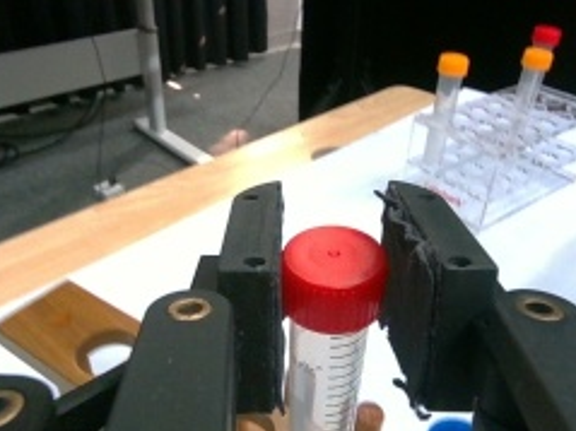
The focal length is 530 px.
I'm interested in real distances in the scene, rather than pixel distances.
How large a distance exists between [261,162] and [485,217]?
22.9 centimetres

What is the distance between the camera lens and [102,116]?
2.090 metres

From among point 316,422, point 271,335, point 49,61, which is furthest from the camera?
point 49,61

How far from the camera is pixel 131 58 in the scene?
70.46 inches

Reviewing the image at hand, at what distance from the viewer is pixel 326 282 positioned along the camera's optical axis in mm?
88

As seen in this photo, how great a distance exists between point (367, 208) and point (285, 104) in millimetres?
1897

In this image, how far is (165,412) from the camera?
0.052m

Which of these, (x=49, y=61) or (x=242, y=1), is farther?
(x=242, y=1)

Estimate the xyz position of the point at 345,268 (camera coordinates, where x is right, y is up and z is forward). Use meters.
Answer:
(0.010, -0.009, 0.091)

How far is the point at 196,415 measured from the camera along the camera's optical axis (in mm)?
52

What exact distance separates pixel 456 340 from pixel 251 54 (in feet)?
9.277

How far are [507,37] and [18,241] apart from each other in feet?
3.681

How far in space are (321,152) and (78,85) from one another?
1.401 metres

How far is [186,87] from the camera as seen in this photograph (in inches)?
93.86

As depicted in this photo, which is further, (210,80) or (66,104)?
(210,80)

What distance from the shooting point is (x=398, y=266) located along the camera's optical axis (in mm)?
89

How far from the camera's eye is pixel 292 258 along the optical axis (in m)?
0.093

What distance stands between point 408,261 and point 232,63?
274.0 cm

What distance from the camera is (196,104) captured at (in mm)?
2234

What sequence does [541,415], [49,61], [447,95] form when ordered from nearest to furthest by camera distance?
[541,415] → [447,95] → [49,61]

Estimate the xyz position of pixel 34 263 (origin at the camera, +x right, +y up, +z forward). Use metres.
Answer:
(-0.193, -0.037, 0.397)

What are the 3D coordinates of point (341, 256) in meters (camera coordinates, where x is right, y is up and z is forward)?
(0.010, -0.007, 0.095)

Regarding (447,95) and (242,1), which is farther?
(242,1)
